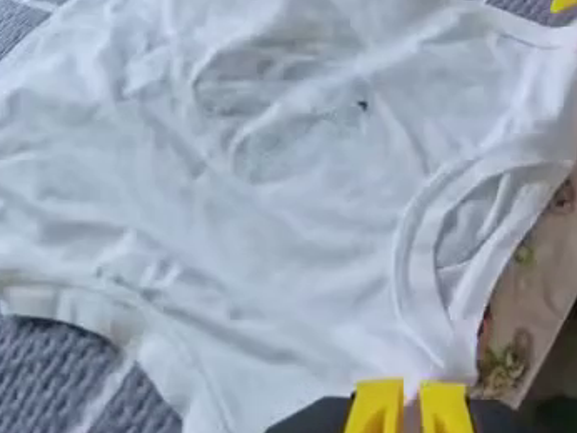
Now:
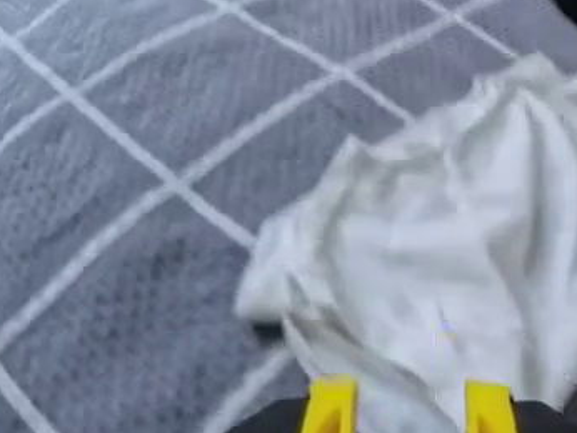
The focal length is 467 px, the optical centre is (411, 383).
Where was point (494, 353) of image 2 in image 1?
[123, 235]
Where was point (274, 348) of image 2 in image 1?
out of view
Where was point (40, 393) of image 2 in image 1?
out of view
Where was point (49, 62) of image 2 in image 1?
out of view
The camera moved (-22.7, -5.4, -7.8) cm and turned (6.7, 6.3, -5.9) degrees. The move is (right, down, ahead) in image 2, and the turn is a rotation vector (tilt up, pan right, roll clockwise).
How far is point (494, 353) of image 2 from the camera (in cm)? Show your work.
Same point in image 1: (123, 235)
Lens distortion: too large to triangulate
Depth by eye ≈ 29.1 cm
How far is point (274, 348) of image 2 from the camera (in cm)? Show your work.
Same point in image 1: out of view, so can't triangulate
Depth by eye ≈ 26.0 cm
